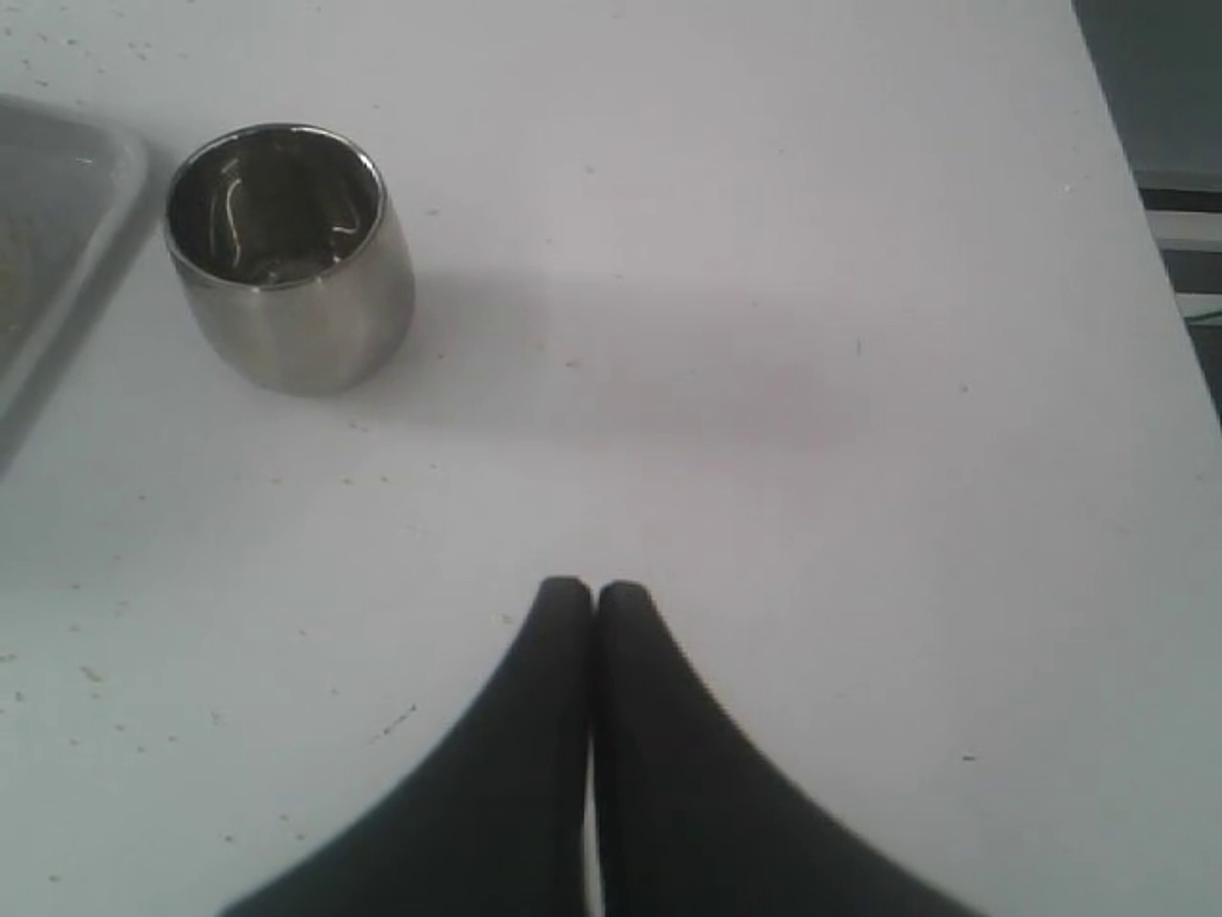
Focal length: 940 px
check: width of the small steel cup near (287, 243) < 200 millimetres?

yes

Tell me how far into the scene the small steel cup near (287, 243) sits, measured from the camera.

~386 millimetres

